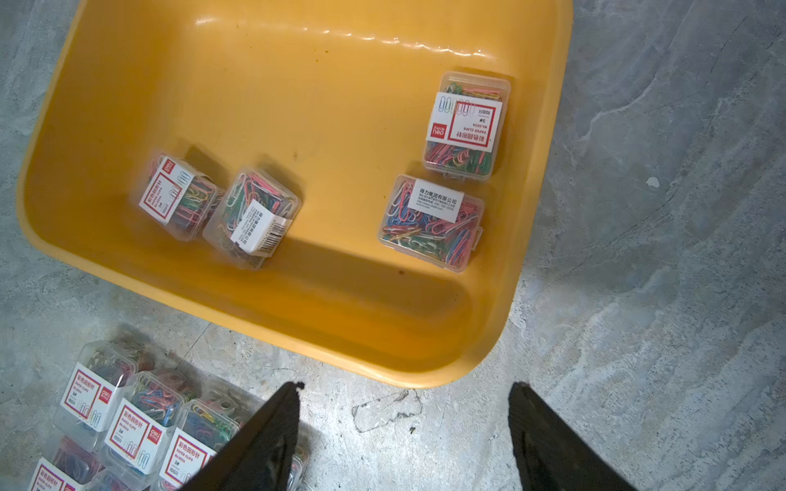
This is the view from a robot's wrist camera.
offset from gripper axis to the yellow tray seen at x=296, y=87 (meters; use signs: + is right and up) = [-0.097, +0.094]
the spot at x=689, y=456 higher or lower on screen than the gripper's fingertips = lower
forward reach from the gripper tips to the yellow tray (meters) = 0.221
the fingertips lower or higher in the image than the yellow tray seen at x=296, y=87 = lower
